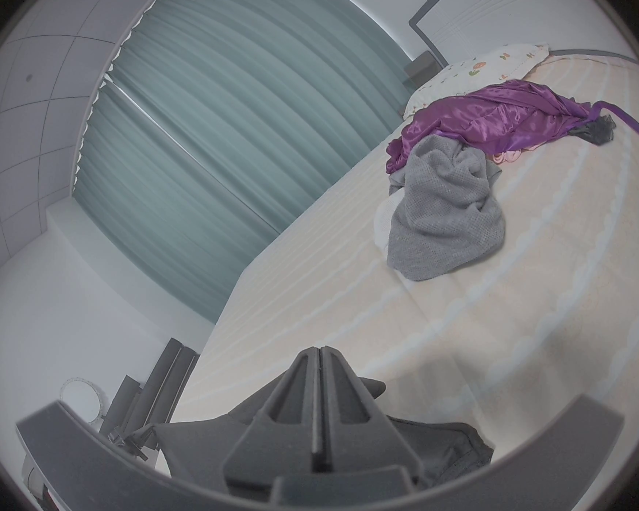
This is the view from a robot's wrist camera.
Prompt: From the camera, how far is point (474, 235)? [inches] Round it. Write numbers in words.
Response: Six inches.

Prompt: between point (270, 182) and point (418, 362) which is further from camera
Response: Point (270, 182).

Prompt: How far apart, point to point, are point (270, 182) and point (424, 307)? [inches] Round it. Write numbers in words.
Response: Fifty-four inches.

Prompt: Which is further off, point (257, 274) or point (424, 307)?
Response: Point (257, 274).

Prompt: Need depth of point (223, 185) from the camera. [inches] Round it. Write numbers in words.
Response: Fifty-two inches.

Prompt: I need the actual distance from point (257, 274) to point (418, 362), not the on-screen one. [inches] Round it. Write numbers in words.
Response: Thirty-four inches.

